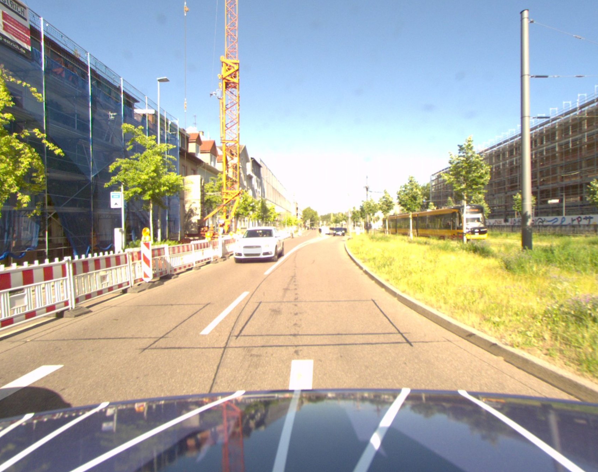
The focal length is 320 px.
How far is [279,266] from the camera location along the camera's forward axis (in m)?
13.4

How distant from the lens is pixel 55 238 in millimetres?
14961

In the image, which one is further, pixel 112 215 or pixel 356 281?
pixel 112 215

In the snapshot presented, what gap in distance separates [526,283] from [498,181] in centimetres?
8614

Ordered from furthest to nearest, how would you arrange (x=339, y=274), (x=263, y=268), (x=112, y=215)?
(x=112, y=215)
(x=263, y=268)
(x=339, y=274)

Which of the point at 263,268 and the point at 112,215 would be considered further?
the point at 112,215

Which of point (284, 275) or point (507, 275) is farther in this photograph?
point (284, 275)

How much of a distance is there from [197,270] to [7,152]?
674cm

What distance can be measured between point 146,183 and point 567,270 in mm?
16503

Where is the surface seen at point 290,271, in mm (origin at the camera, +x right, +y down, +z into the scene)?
(-298, 1294, 11639)

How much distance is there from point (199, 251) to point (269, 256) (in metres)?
2.93

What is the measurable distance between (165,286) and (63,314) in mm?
3734

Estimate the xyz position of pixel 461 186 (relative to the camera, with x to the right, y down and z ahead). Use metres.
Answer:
(8.90, -2.74, 17.54)

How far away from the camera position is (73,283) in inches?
248

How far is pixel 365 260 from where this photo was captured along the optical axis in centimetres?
1239

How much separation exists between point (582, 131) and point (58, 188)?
225ft

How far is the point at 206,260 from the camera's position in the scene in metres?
14.1

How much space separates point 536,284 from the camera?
22.5ft

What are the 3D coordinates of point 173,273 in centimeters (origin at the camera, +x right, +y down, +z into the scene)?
(-427, 126, 1095)

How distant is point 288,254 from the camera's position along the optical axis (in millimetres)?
19088

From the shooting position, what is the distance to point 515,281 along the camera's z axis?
7.31 metres

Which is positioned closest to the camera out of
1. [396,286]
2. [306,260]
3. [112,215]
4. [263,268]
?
[396,286]

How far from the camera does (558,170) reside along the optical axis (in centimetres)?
5720
